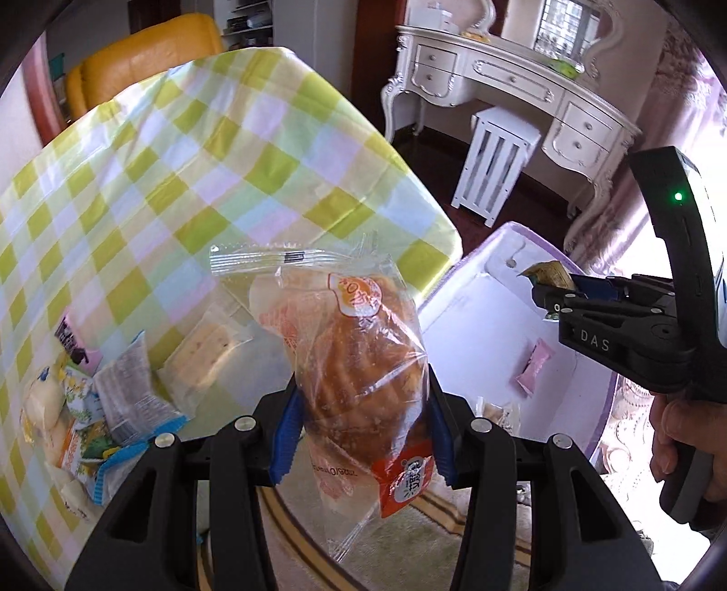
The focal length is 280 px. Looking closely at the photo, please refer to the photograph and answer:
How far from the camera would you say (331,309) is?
95 mm

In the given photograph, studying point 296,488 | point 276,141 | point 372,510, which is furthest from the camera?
point 276,141

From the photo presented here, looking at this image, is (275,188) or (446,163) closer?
(275,188)

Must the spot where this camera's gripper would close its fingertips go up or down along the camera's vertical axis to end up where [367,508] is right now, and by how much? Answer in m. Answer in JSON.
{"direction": "down", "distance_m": 0.047}

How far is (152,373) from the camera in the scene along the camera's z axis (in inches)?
6.64

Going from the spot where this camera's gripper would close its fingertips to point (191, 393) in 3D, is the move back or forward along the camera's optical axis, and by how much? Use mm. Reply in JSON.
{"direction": "forward", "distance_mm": 37}

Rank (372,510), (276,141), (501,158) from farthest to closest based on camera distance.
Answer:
(501,158), (276,141), (372,510)

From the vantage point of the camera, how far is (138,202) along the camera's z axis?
280mm

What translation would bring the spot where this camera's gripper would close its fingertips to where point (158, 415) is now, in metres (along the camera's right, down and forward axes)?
(-0.148, 0.046, 0.018)

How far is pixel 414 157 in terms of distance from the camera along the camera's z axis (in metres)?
1.510

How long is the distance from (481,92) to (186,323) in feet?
5.539

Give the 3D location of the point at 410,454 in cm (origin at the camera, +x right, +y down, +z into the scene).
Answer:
(1.6, 5.3, 8.7)

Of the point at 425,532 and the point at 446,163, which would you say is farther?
the point at 446,163

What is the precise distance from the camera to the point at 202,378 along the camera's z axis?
0.174m

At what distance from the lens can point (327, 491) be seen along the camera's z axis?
0.096 m

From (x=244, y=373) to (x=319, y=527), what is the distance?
0.407ft

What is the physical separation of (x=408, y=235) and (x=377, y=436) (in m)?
0.228

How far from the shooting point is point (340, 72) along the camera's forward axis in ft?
4.524

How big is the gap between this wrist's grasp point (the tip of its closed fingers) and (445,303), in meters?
0.268

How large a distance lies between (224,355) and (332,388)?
0.442ft

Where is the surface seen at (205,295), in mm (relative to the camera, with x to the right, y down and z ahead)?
(-145, -6, 227)

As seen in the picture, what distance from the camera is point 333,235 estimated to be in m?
0.272

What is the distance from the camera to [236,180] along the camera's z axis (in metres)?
0.304

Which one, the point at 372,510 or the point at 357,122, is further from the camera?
the point at 357,122

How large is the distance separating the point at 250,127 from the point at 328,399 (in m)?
0.357

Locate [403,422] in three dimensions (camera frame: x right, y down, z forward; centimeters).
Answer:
(1.3, 4.1, 9.0)
